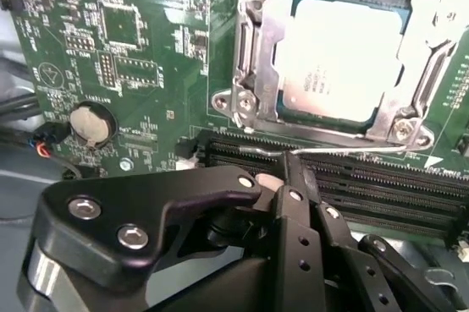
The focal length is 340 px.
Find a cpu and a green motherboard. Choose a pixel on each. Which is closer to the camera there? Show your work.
Cpu: at (339, 60), depth ≈ 13.2 cm
Green motherboard: at (145, 65), depth ≈ 15.3 cm
Compare the depths: 13.2 < 15.3
Answer: cpu
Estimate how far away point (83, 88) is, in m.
0.165
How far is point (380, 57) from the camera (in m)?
0.129
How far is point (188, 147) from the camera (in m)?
0.155
